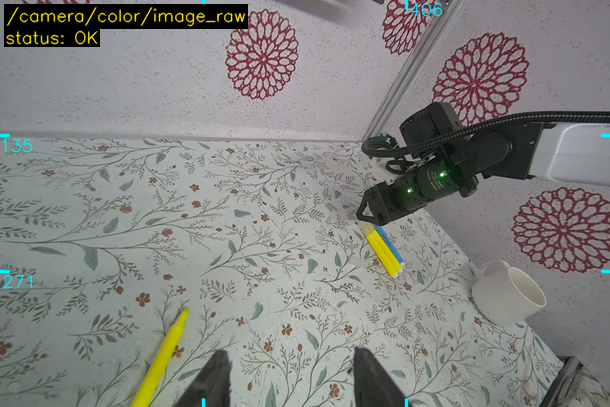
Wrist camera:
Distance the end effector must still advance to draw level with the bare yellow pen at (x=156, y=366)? 114 mm
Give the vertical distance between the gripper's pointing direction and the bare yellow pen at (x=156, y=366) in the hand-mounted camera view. 169 mm down
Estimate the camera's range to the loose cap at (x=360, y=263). 487 mm
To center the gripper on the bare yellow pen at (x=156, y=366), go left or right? left
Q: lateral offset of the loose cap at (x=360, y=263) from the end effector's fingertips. 121 mm right
